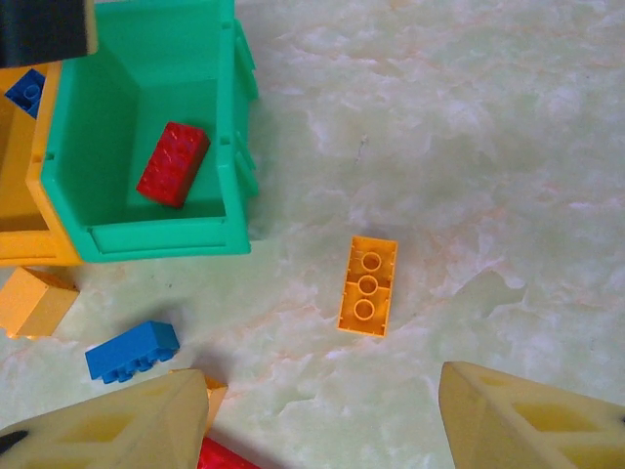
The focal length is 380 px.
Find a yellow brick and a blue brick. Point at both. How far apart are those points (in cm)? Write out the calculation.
Yellow brick: pixel (35, 300), depth ≈ 26.2 cm
Blue brick: pixel (150, 342), depth ≈ 24.5 cm
Offset across the image ≈ 9.1 cm
Depth offset = 26.2 − 24.5 = 1.7 cm
Distance = √(offset across the image² + depth offset²) = √(9.1² + 1.7²) = 9.3 cm
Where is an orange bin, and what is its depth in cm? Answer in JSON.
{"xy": [33, 234], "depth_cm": 26.0}
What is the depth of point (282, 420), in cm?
25.2
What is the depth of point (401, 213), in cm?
28.6
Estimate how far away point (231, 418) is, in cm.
25.6
